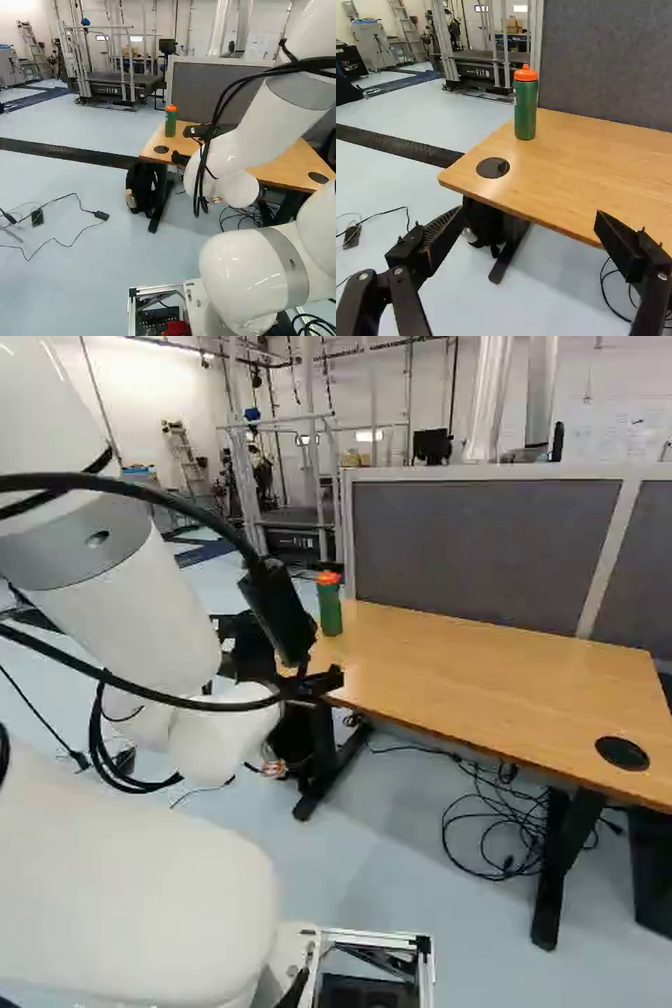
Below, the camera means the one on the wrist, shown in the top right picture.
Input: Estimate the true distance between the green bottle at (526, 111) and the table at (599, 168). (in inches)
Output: About 11.2 in.
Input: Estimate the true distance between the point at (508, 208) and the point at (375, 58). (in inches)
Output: About 254.0 in.
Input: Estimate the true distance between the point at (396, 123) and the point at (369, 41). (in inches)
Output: About 153.3 in.
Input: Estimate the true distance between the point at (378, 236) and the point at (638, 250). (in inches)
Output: About 56.7 in.
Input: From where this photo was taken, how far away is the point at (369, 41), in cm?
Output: About 471.0 cm.
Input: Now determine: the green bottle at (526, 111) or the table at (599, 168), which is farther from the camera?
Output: The green bottle.
